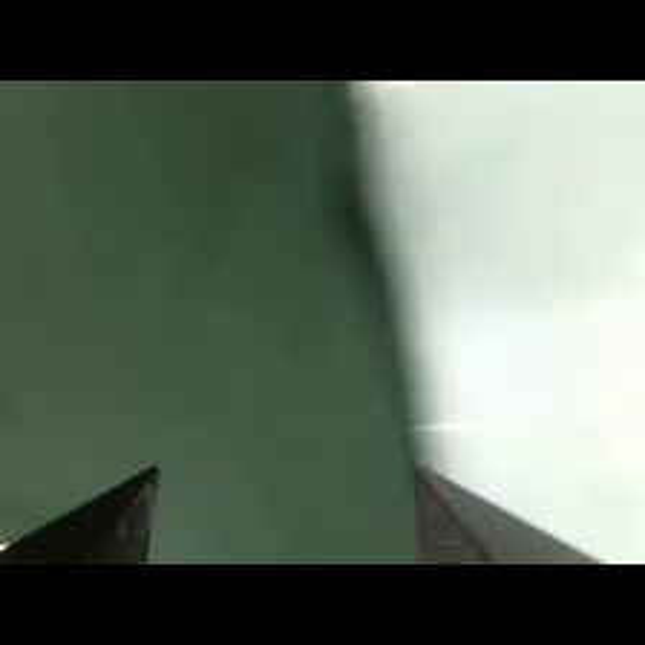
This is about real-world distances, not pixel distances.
spatial distance the spot at pixel (580, 154) to the spot at pixel (505, 309)	50 mm
depth at the spot at pixel (560, 254)	198 mm
range to the spot at pixel (580, 154)	188 mm
depth at the spot at pixel (531, 390)	215 mm
the spot at pixel (548, 289) z distance from camera	202 mm
line length the spot at pixel (626, 404) to the spot at pixel (548, 289)	42 mm
